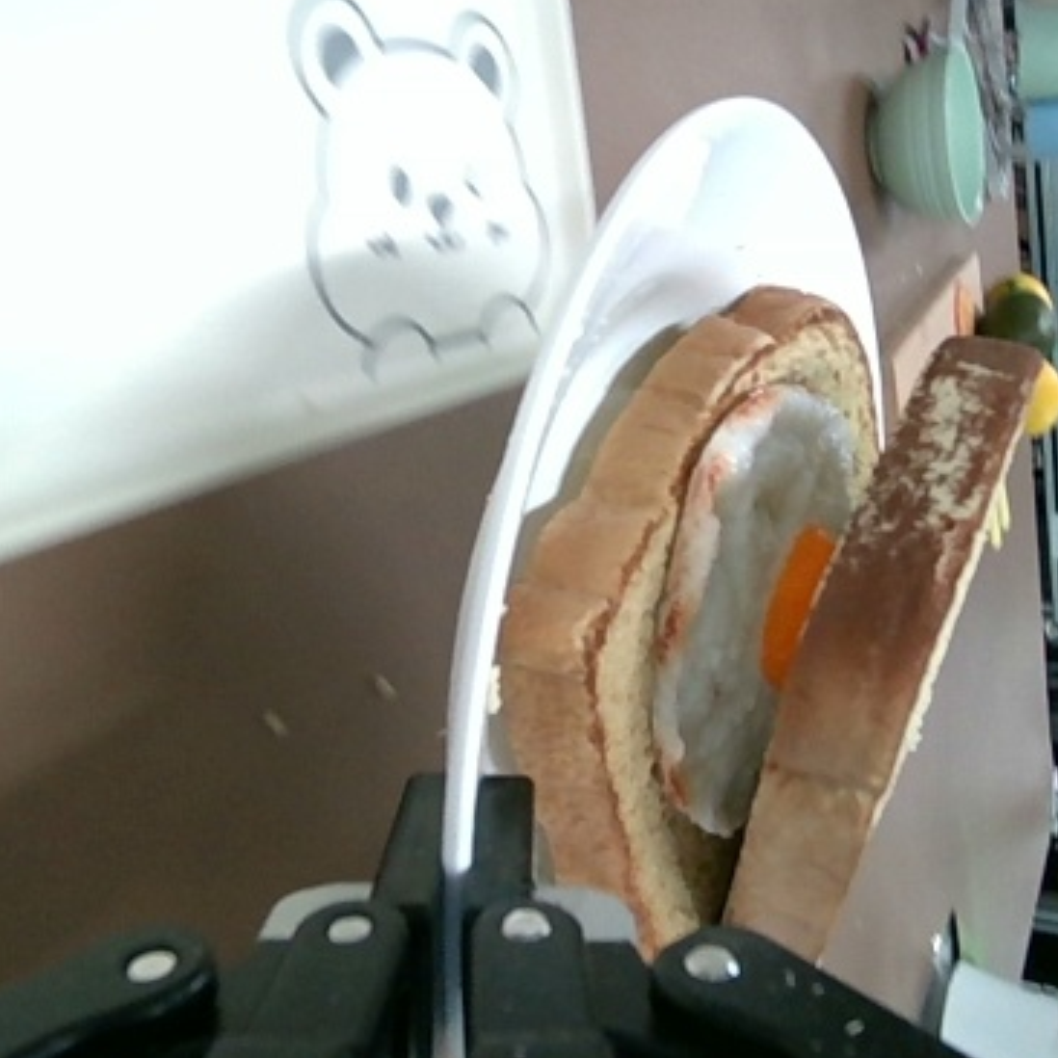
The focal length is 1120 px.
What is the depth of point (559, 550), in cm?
18.3
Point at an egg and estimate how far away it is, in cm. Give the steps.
Position in the image: (773, 492)
Opposite edges: (668, 789), (808, 391)
Span in pixels = sqrt((808 - 668)^2 + (789 - 391)^2) = 422 px
Physical span ≈ 8.1 cm
Distance = focal length * physical span / span in pixels = 1120 * 8.1 / 422 = 21.5 cm
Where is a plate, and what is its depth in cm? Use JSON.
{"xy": [735, 203], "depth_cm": 23.2}
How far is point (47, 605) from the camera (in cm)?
21.4
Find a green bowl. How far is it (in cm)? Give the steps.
Position in the image: (926, 137)
Opposite edges: (920, 61), (933, 214)
Span in pixels = sqrt((933 - 920)^2 + (214 - 61)^2) = 154 px
Physical span ≈ 9.8 cm
Distance = focal length * physical span / span in pixels = 1120 * 9.8 / 154 = 71.3 cm
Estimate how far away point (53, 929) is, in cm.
21.2
